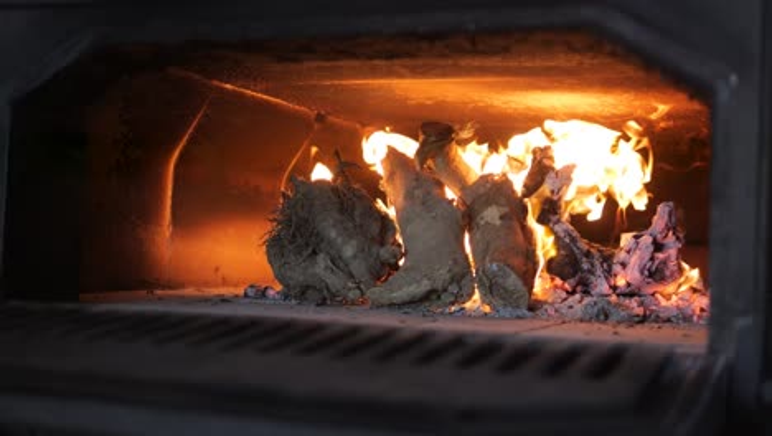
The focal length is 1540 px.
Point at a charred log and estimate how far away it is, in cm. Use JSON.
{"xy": [424, 240], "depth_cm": 164.1}
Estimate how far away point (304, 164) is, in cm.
199.2
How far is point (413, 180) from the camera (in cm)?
168.5
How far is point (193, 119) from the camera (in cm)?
176.3
